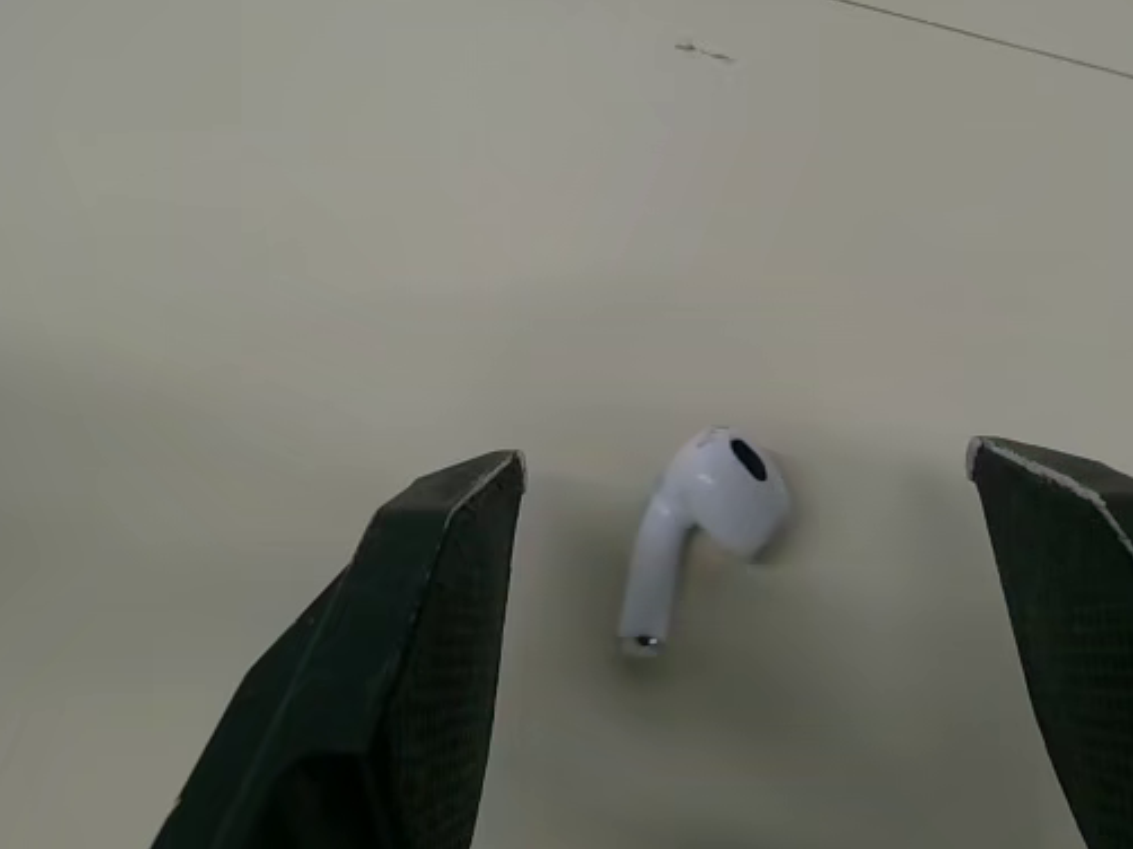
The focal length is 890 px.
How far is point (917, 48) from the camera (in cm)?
17.1
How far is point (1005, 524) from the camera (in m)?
0.093
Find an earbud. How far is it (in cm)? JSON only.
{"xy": [709, 502], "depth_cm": 10.7}
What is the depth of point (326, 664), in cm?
6.2
